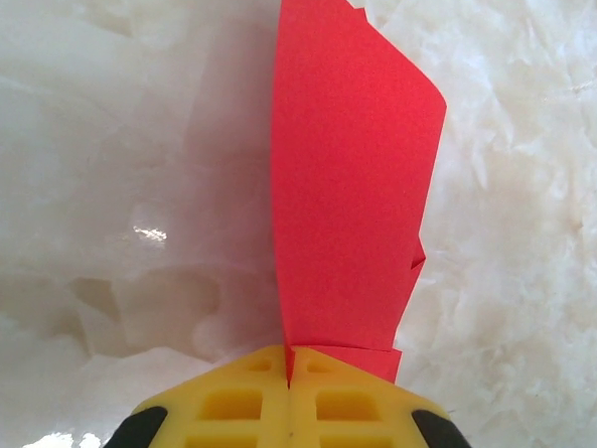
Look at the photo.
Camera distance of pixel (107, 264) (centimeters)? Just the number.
10.4
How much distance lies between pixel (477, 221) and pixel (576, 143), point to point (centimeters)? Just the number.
8.7
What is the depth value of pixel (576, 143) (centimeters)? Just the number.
21.1
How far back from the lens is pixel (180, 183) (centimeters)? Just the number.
11.2
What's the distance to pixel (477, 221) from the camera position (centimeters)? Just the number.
17.6
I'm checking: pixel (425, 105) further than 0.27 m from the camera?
Nope.
